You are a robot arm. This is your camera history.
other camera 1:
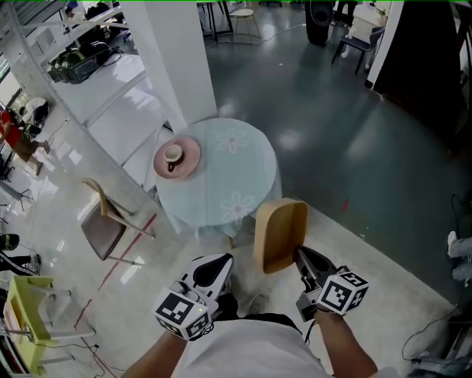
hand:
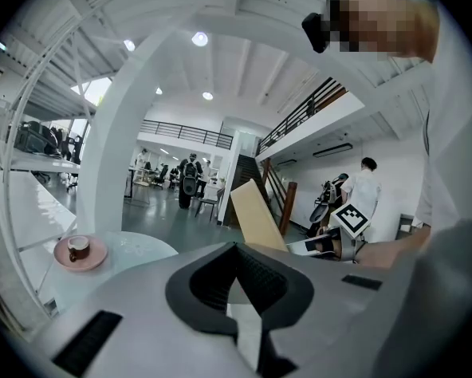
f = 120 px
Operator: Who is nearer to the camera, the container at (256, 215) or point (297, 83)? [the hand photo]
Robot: container at (256, 215)
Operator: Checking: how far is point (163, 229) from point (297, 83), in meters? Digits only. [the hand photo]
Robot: 6.39
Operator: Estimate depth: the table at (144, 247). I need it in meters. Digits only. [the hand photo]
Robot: 0.53
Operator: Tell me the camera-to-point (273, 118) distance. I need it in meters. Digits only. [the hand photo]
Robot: 5.51
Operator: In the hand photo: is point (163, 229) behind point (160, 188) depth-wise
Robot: No.
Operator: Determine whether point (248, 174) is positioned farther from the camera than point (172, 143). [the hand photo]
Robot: No.
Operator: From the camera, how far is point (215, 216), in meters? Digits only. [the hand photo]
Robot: 2.97
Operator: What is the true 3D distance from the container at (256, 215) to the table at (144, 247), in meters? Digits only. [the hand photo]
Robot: 0.69
